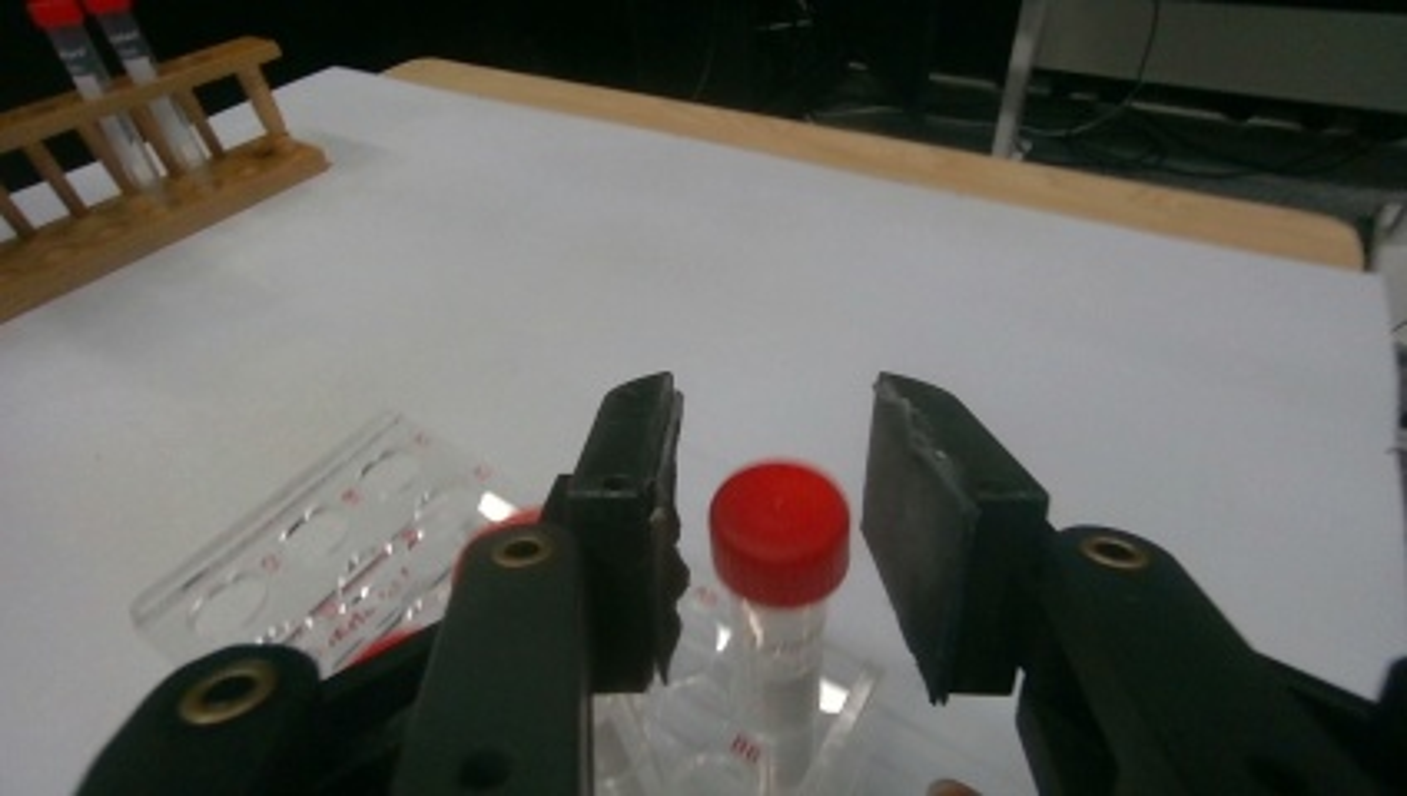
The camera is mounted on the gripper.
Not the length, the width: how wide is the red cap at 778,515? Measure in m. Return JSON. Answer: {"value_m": 0.019}
